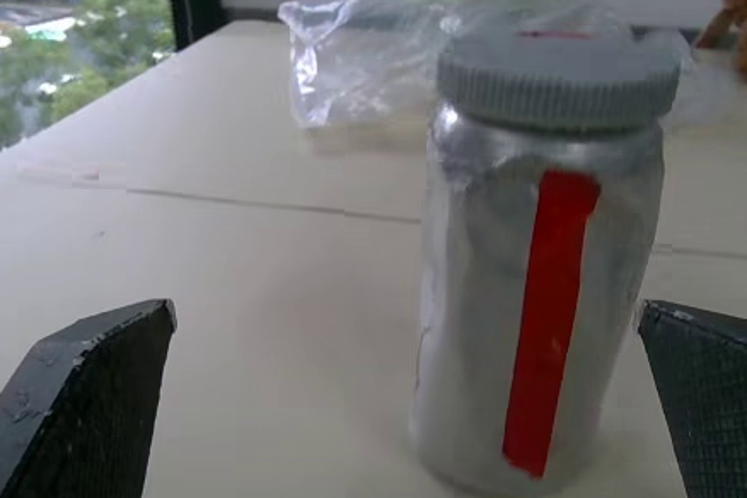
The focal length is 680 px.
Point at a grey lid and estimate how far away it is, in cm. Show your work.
Position in the image: (505, 75)
Edge pixels: (437, 71), (675, 91)
Span in the image = √((675 - 437)² + (91 - 71)²) = 239 px
Actual span ≈ 4.4 cm
Depth = focal length × actual span / span in the image = 680 × 4.4 / 239 = 12.5 cm
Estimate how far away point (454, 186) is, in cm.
13.6
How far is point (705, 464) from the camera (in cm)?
8.3
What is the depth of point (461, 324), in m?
0.148
